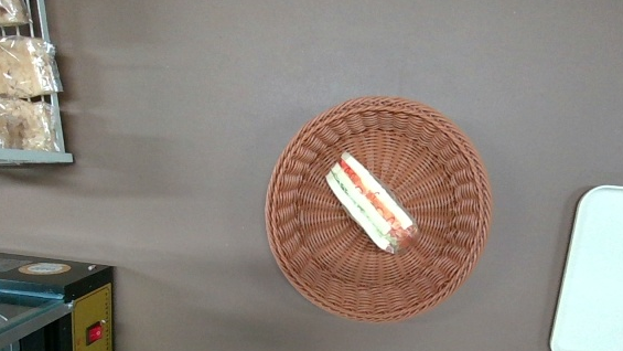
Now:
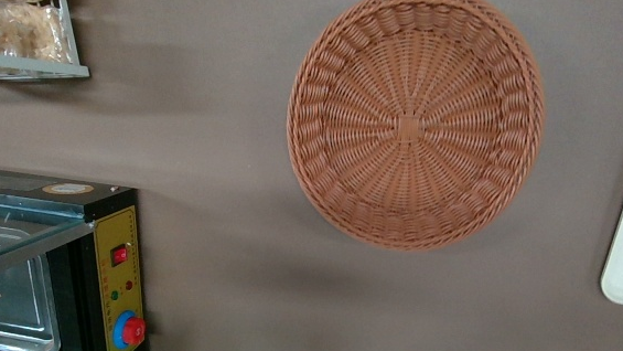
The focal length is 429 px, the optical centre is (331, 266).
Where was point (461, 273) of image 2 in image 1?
[427, 340]
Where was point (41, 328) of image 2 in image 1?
out of view
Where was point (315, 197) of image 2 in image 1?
[292, 274]
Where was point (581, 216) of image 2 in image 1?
[528, 287]
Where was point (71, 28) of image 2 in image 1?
[59, 120]
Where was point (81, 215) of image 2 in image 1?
[60, 296]
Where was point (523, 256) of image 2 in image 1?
[481, 323]
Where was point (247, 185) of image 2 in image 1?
[224, 263]
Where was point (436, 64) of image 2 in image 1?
[397, 158]
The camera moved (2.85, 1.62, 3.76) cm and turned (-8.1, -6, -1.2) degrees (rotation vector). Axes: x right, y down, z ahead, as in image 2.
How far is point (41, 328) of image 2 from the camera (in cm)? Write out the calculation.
Match in image 1: out of view, so can't triangulate
Estimated depth ≈ 59.6 cm
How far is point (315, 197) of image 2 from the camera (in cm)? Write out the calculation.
Match in image 1: (292, 274)
Lens distortion: small
Without the rotation = (292, 274) rotated by (8.1, 6, 1.2) degrees = (337, 213)
Parallax in x = 337 - 315 = 22 px
Pixels from centre = 337 - 331 = 6 px
Depth = (focal length × move right - pixels from centre × move ahead) / parallax = (429 × 2.85 - 6 × 3.76) / 22 = (1222.65 - 22.56) / 22 = 1200.09 / 22 = 54.5 cm
